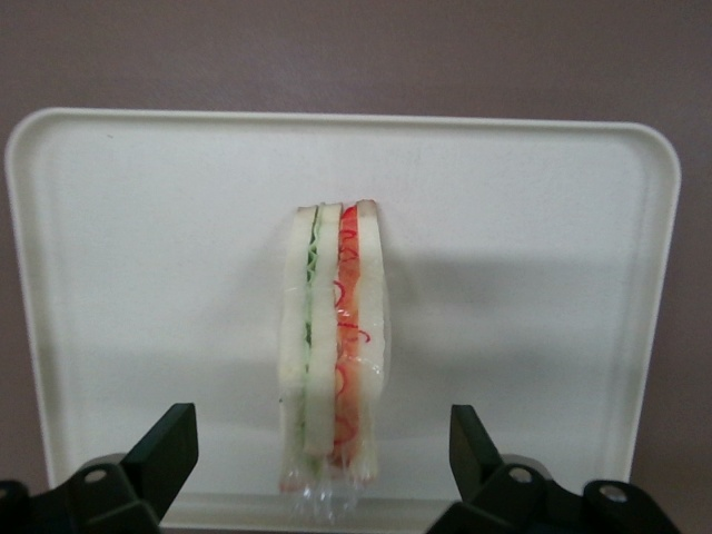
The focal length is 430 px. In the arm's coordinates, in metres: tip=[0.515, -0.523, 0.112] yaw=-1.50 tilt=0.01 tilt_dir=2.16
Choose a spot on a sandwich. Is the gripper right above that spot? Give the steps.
Sandwich: pixel (334, 333)
Spot straight below the gripper: (331, 386)
Gap right in the image ≈ 0.000 m
Gap up in the image ≈ 0.019 m
Image right, in the arm's axes = (cos(yaw), sin(yaw)) = (cos(-1.50), sin(-1.50)) = (0.071, -0.997)
Image up, in the arm's axes = (-sin(yaw), cos(yaw)) = (0.997, 0.071)
Move = gap right * image right + gap up * image up = 0.000 * (0.071, -0.997) + 0.019 * (0.997, 0.071) = (0.019, 0.001) m
Goal = tip + move = (0.515, -0.523) + (0.019, 0.001) = (0.534, -0.522) m
Length of the move = sqrt(0.019^2 + 0.001^2) = 0.019 m
Lined up (within 0.02 m)? 0.019 < 0.02, so yes
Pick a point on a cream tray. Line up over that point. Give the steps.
Cream tray: pixel (134, 223)
Spot straight below the gripper: (331, 386)
Gap right in the image ≈ -0.124 m
Gap up in the image ≈ 0.066 m
Image right, in the arm's axes = (cos(yaw), sin(yaw)) = (cos(-1.50), sin(-1.50)) = (0.071, -0.997)
Image up, in the arm's axes = (-sin(yaw), cos(yaw)) = (0.997, 0.071)
Move = gap right * image right + gap up * image up = -0.124 * (0.071, -0.997) + 0.066 * (0.997, 0.071) = (0.057, 0.128) m
Goal = tip + move = (0.515, -0.523) + (0.057, 0.128) = (0.572, -0.395) m
Length of the move = sqrt(0.057^2 + 0.128^2) = 0.140 m
Lined up before the move (within 0.02 m)? 0.140 >= 0.02, so no
